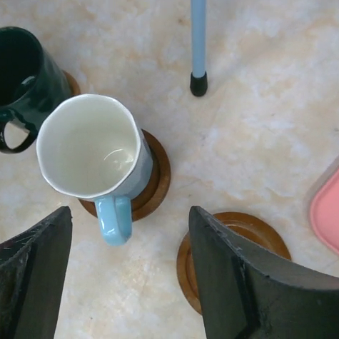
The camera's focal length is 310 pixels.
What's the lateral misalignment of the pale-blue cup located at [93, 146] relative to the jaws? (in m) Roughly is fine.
Estimate: 0.04m to the left.

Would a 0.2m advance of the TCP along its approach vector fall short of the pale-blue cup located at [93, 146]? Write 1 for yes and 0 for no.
0

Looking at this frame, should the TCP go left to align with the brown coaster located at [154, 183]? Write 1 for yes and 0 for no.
0

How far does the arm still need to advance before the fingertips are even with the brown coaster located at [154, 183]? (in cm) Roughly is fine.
Estimated 12cm.

